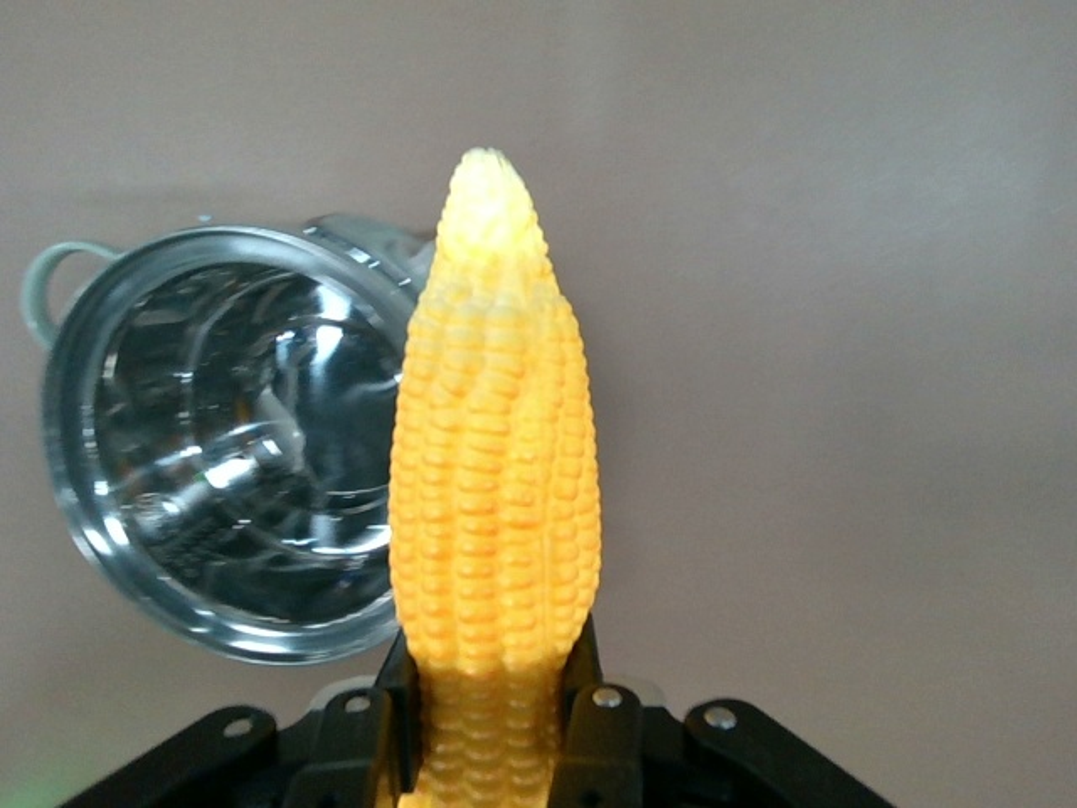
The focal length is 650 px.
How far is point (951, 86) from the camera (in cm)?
36.6
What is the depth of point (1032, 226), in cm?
37.6
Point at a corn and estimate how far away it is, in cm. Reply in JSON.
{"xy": [495, 467], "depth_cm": 12.2}
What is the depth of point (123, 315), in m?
0.340
